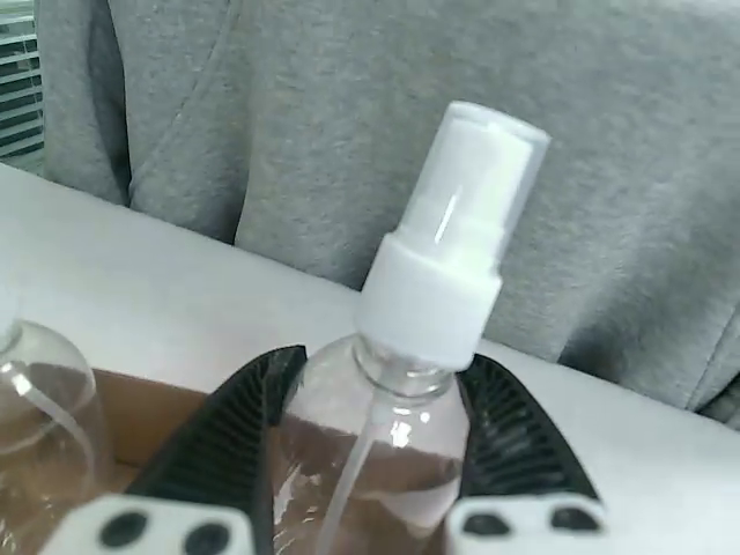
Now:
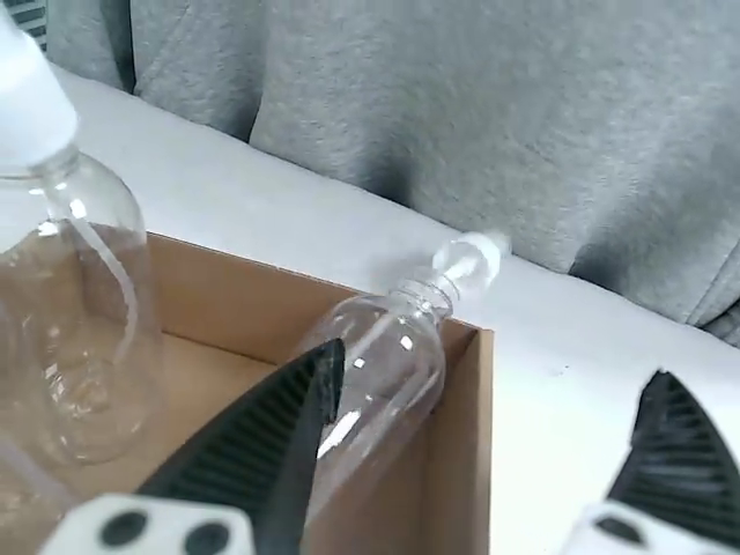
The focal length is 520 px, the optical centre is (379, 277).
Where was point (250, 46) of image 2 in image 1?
[235, 148]
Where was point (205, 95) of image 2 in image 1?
[192, 192]
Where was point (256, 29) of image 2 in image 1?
[241, 132]
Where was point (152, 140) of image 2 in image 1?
[138, 240]
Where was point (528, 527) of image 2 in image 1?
out of view
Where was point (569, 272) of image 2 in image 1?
[560, 359]
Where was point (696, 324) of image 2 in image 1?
[697, 407]
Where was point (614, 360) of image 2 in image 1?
[617, 450]
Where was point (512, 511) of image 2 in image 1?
out of view
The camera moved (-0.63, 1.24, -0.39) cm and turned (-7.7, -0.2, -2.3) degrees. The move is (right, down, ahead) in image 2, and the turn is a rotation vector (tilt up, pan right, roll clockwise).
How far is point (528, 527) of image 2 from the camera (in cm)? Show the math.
Match in image 1: out of view, so can't triangulate
Depth ≈ 21.0 cm
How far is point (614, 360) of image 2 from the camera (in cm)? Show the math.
Match in image 1: (617, 450)
Lens distortion: small
Corrected for the turn = (617, 450) rotated by (7.7, 0.2, 2.3) degrees = (605, 384)
Parallax in y = 384 − 360 = 24 px
Pixels from centre = 384 − 277 = 107 px
Depth = (focal length × move down − pixels from centre × move ahead) ÷ parallax = (520 × 1.24 − 107 × (-0.39)) ÷ 24 = (644.8 − (-41.73)) ÷ 24 = 686.53 ÷ 24 = 28.6 cm
